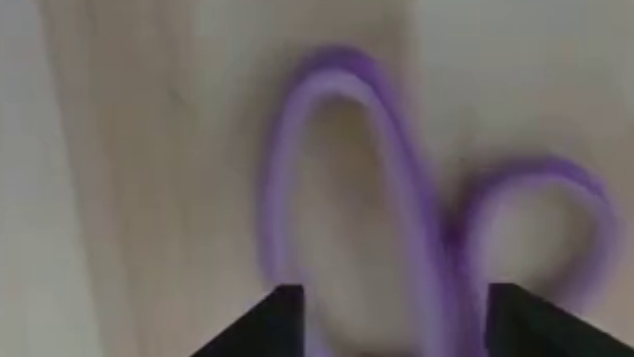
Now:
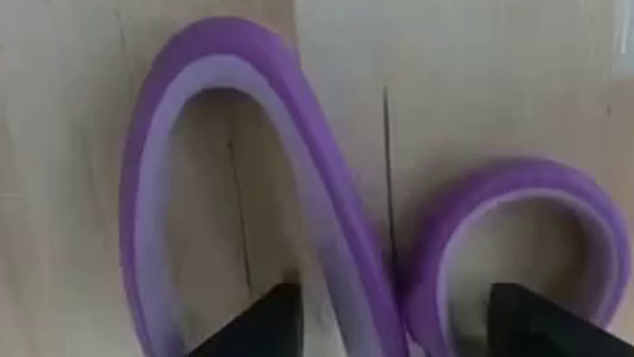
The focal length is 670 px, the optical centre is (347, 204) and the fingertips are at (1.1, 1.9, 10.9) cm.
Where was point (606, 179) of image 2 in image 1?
[619, 183]
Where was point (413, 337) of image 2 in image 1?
[461, 281]
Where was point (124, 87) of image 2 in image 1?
[275, 87]
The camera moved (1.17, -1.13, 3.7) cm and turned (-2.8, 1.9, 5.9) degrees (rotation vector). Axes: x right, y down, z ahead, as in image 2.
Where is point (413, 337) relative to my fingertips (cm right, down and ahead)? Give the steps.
In image 1: (461, 281)
Lens distortion: small
With the camera's turn undone = (461, 281) rotated by (2.8, -1.9, -5.9) degrees = (443, 237)
Disparity in y = 237 - 337 = -100 px
Pixels from centre = 237 - 204 = 33 px
Depth = (focal length * move down - pixels from centre * move ahead) / disparity = (670 * (-1.13) - 33 * 3.7) / (-100) = (-757.1 - 122.1) / (-100) = -879.2 / (-100) = 8.8 cm
Right of the camera = (x - centre x) * depth / focal length = (413 - 347) * 8.8 / 670 = 0.9 cm
Down from the camera = (y - centre y) * depth / focal length = (337 - 204) * 8.8 / 670 = 1.7 cm
Offset = (right, down, depth) - fingertips = (0.9, 1.7, 8.8) - (1.1, 1.9, 10.9) = (-0.2, -0.2, -2.1) cm
Between the fingers? yes
